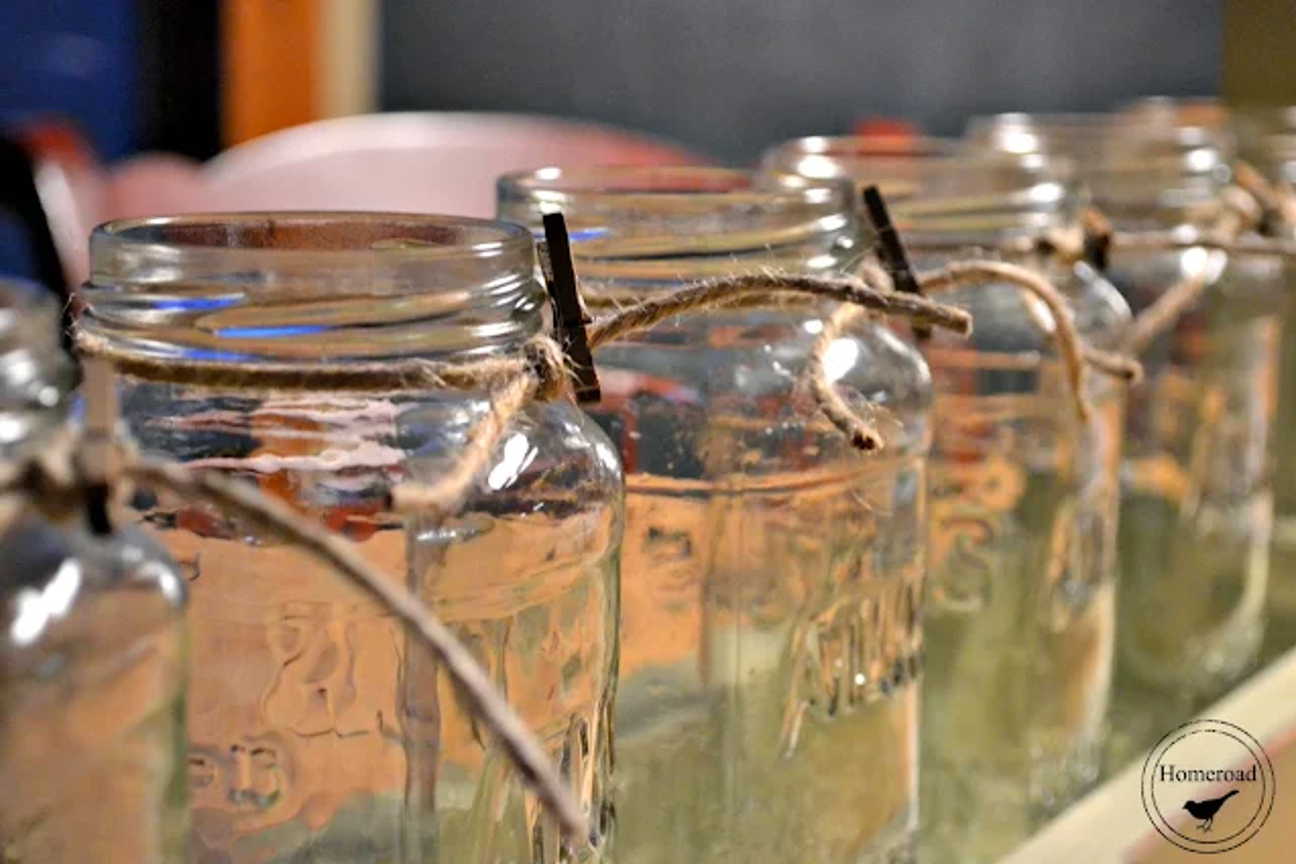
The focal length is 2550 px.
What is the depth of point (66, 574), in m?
0.356
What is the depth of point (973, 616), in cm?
55.9
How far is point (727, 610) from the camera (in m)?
0.479
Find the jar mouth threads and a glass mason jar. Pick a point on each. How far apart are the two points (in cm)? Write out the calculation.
Jar mouth threads: at (310, 287), depth: about 38.7 cm
Glass mason jar: at (1185, 421), depth: about 65.5 cm
Difference across the image: about 19.0 cm
Depth difference = 65.5 - 38.7 = 26.8 cm
Distance = sqrt(difference across the image^2 + depth difference^2) = sqrt(19.0^2 + 26.8^2) = 32.9 cm
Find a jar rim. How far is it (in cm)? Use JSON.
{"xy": [314, 236], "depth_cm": 42.1}
